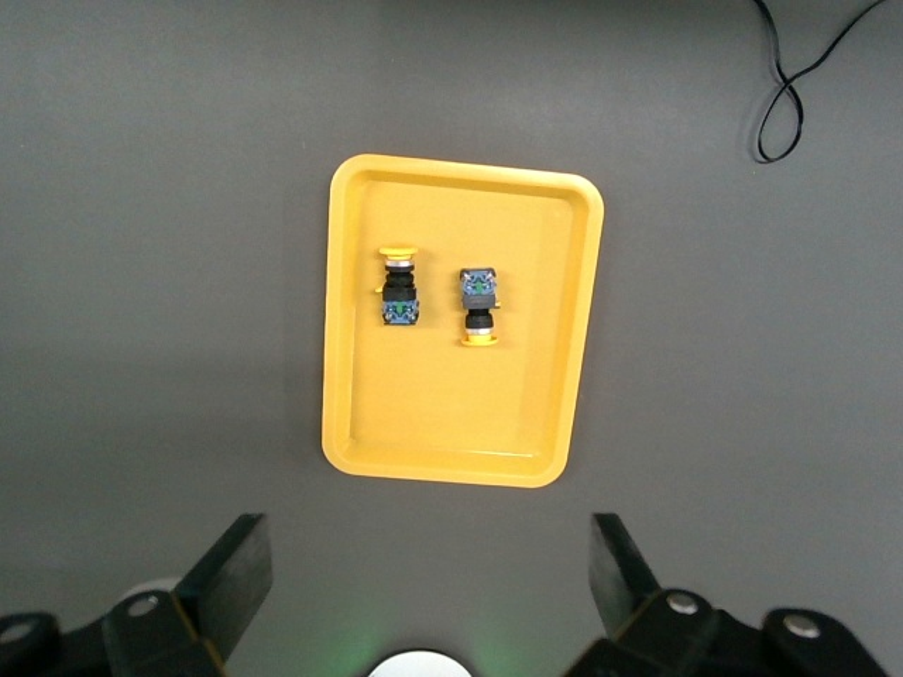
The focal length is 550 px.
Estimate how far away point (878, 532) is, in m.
0.649
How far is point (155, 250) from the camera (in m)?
0.564
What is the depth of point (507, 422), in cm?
61.0
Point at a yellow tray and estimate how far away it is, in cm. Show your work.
Pixel: (421, 405)
Edges: (444, 480), (470, 165)
Apparent span = sqrt((470 - 444)^2 + (480 - 165)^2) = 316 px
Physical span ≈ 33.4 cm
Depth = focal length * physical span / apparent span = 550 * 33.4 / 316 = 58.1 cm
